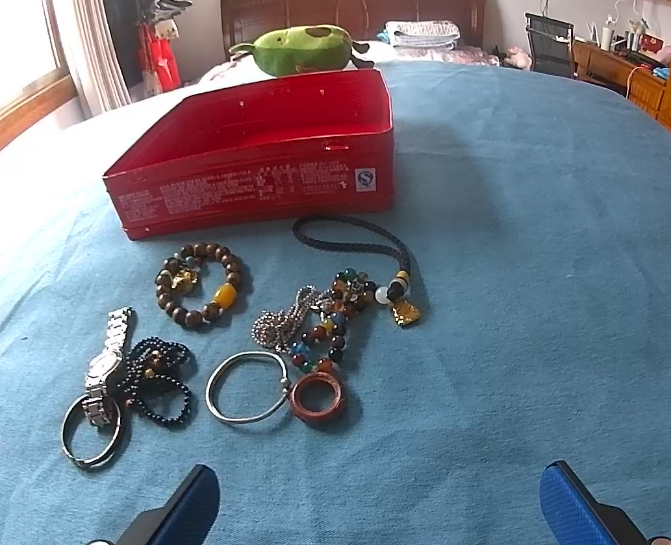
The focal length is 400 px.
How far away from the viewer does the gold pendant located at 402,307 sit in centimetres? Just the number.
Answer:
23.8
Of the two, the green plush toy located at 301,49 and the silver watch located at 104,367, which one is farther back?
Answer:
green plush toy
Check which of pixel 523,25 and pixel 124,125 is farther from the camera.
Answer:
pixel 523,25
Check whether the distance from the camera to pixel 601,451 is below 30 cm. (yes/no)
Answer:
Yes.
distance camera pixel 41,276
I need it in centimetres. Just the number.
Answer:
32.6
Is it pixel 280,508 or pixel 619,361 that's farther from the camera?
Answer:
pixel 619,361
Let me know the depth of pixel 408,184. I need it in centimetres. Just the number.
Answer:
35.1
